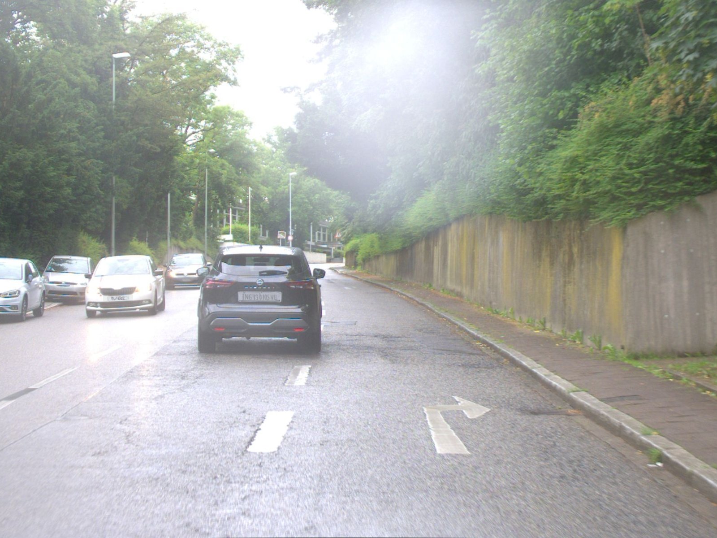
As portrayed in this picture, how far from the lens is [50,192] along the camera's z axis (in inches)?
1952

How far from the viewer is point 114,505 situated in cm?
911

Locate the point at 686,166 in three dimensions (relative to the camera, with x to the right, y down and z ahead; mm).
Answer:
(4177, -1302, 19630)

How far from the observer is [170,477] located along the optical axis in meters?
10.1

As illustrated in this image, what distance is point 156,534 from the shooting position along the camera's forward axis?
8211 millimetres

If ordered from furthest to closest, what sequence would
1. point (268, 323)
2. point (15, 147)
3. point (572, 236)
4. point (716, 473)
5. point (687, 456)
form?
1. point (15, 147)
2. point (572, 236)
3. point (268, 323)
4. point (687, 456)
5. point (716, 473)

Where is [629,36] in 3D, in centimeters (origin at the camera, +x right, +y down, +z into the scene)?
(404, -345, 2296)

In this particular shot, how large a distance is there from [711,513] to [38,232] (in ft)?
144

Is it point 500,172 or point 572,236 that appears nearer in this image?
point 572,236

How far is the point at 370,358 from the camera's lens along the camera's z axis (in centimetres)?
2181

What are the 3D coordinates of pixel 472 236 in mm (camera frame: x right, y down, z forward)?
(3419, -975, 45883)

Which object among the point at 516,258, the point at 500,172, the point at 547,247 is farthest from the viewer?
the point at 516,258

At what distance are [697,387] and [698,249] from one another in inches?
170

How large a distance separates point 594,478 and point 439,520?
2137 mm

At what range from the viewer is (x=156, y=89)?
76237 millimetres

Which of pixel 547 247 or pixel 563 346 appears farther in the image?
pixel 547 247

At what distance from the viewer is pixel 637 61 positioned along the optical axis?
23280mm

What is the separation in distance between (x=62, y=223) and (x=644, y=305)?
130ft

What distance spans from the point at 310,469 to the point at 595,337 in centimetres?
1294

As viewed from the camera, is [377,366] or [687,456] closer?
[687,456]

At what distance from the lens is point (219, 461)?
11037 mm

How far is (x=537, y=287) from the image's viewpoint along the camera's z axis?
98.7ft

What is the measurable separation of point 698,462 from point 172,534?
4.18m
